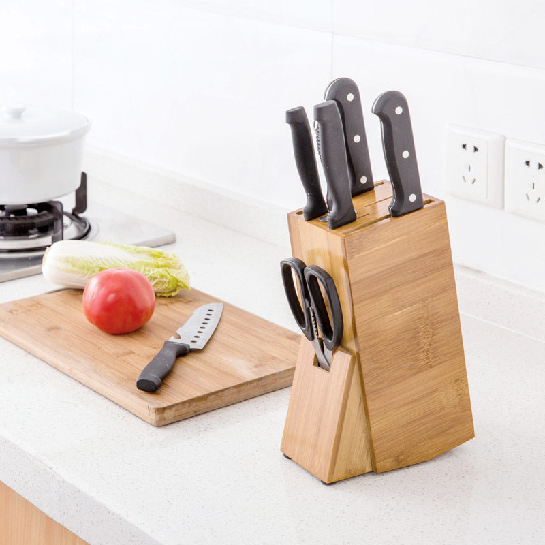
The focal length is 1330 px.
the bamboo knife block z-depth:
111 centimetres.
the white outlet plate at [474, 165] z-depth:
143 centimetres.
the kitchen scissors z-depth:
110 centimetres.
the knife with black handle at [334, 163] z-depth:
106 centimetres.
the red tomato z-depth:
136 centimetres.
